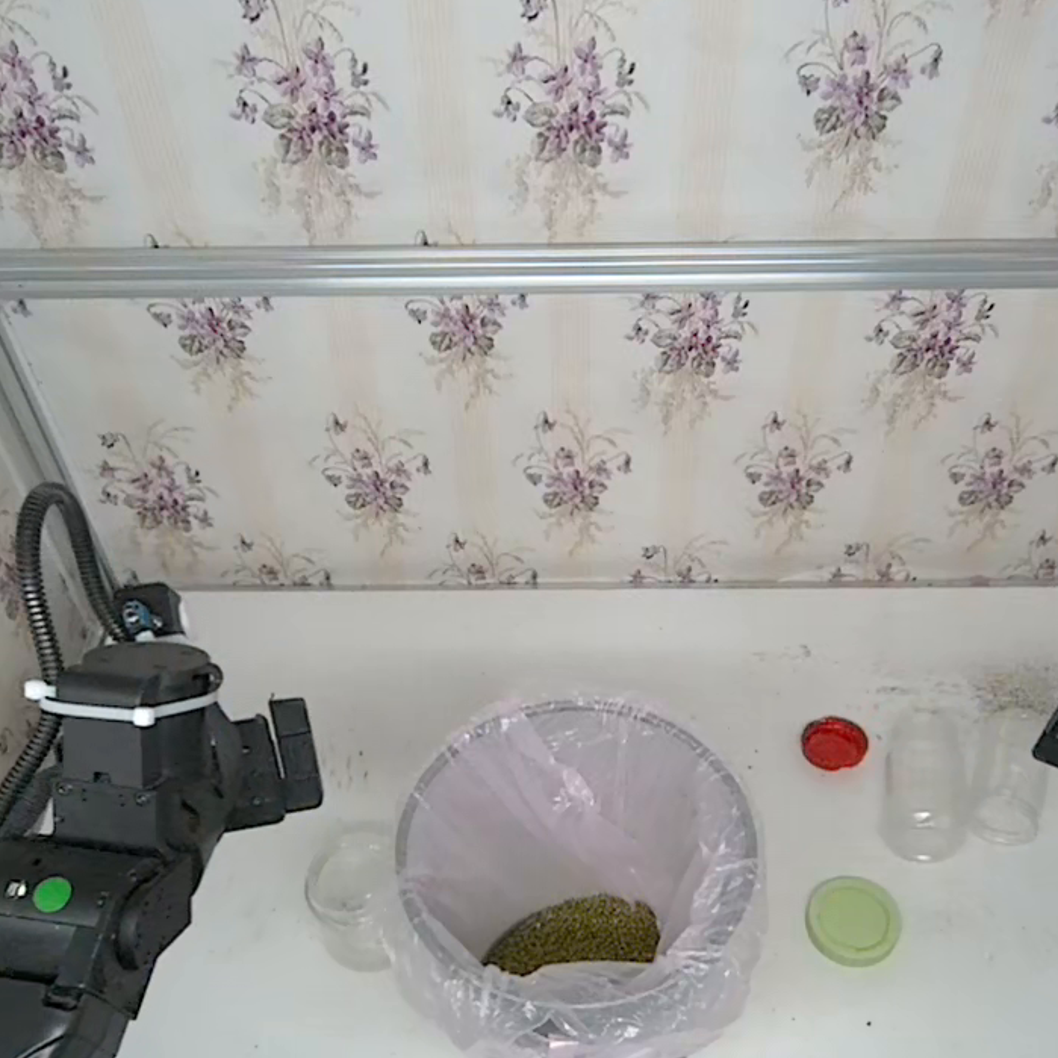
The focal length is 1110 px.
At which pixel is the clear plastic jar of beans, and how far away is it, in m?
(930, 743), 1.075 m
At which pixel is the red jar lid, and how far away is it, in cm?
(828, 745), 109.4 cm
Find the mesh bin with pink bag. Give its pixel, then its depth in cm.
(575, 896), 95.4 cm
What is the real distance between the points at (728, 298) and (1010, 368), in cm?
29.2
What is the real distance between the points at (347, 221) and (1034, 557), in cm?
82.1
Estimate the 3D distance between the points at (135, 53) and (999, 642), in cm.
97.7
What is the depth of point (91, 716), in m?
0.491
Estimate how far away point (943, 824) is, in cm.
97.5
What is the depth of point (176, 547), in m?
1.224
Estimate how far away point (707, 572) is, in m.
1.276
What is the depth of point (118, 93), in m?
0.873
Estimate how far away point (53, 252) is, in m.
0.958
